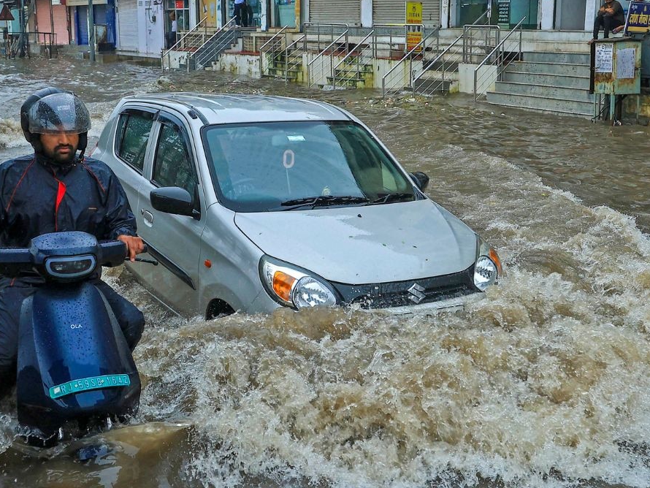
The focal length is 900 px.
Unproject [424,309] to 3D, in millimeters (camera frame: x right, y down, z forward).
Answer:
(545, 357, 4899)

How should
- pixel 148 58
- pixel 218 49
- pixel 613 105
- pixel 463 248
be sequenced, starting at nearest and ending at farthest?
1. pixel 463 248
2. pixel 613 105
3. pixel 218 49
4. pixel 148 58

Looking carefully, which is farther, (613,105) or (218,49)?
(218,49)

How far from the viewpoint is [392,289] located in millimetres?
4863

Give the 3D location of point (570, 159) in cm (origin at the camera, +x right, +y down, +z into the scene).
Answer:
(347, -119, 1262)

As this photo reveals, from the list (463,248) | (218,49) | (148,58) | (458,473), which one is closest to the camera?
(458,473)

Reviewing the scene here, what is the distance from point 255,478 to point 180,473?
1.13ft

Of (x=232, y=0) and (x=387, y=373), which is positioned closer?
(x=387, y=373)

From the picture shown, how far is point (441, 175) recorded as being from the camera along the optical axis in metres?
11.9

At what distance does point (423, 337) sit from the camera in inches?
188

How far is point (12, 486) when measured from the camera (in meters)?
3.86

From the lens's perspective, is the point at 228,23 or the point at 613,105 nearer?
the point at 613,105

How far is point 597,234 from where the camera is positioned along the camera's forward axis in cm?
846

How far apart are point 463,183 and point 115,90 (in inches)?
700

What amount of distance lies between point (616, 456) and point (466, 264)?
1.43 meters

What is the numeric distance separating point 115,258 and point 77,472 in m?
0.95

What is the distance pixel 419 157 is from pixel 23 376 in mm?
10128

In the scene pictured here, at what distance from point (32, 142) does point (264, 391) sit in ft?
5.37

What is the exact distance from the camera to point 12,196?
13.2 feet

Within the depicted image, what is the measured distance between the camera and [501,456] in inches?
164

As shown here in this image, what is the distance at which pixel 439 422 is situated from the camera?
4.31m

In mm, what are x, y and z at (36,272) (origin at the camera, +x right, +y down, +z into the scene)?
(-1300, 130, 4034)

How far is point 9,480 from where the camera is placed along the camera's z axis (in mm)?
3894
